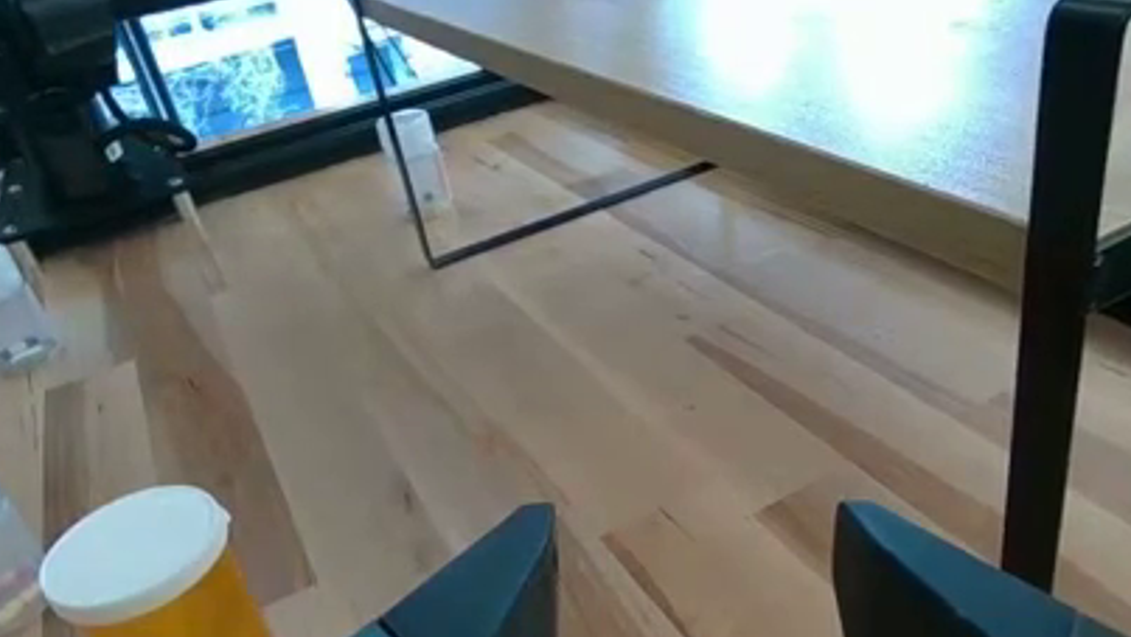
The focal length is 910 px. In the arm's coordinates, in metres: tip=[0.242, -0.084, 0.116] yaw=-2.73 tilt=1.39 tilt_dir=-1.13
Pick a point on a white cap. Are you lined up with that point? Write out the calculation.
White cap: pixel (136, 554)
Spot straight below the gripper: below the picture
Gap right in the picture: about -0.145 m
Gap up in the picture: about 0.090 m
Picture right, in the arm's axes = (cos(yaw), sin(yaw)) = (cos(-2.73), sin(-2.73)) = (-0.916, -0.400)
Picture up, in the arm's axes = (-sin(yaw), cos(yaw)) = (0.400, -0.916)
Move = gap right * picture right + gap up * picture up = -0.145 * (-0.916, -0.400) + 0.090 * (0.400, -0.916) = (0.169, -0.024) m
New position = tip + move = (0.242, -0.084) + (0.169, -0.024) = (0.411, -0.108) m
Distance to move = sqrt(0.169^2 + (-0.024)^2) = 0.171 m
Lined up (within 0.02 m)? 0.171 >= 0.02, so no
